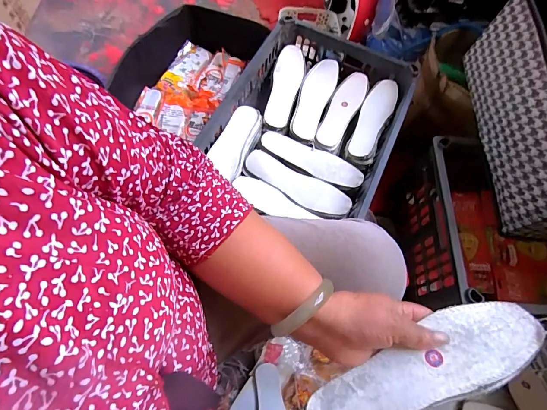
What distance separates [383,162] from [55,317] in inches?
24.68

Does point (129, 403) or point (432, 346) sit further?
point (432, 346)

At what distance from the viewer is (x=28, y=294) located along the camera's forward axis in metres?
0.151

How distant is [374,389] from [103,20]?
1331mm

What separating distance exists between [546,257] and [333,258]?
0.746 m

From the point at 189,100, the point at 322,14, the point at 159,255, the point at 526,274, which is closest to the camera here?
the point at 159,255

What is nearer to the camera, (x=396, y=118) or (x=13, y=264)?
(x=13, y=264)

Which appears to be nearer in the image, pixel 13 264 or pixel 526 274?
pixel 13 264

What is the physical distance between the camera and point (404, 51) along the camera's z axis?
0.898 metres

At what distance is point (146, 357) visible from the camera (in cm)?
20.9

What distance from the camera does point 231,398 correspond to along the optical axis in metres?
0.702

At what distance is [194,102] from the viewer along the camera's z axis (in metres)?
0.954

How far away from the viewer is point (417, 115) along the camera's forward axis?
85.9 cm

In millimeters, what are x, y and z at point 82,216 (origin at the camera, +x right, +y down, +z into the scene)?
(-108, 7, 184)

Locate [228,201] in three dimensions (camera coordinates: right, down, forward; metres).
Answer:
(-0.045, -0.003, 0.327)

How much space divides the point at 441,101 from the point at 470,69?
0.082 m

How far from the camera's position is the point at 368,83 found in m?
0.817

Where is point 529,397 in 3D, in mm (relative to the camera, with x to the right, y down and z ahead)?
(480, 361, 654)

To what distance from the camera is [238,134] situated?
2.332 ft

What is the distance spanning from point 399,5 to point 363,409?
86.4 centimetres

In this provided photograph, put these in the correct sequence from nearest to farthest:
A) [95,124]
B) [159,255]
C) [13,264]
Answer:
[13,264] < [95,124] < [159,255]

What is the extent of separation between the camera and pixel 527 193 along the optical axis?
1.877ft

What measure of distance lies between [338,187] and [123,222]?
1.794 feet
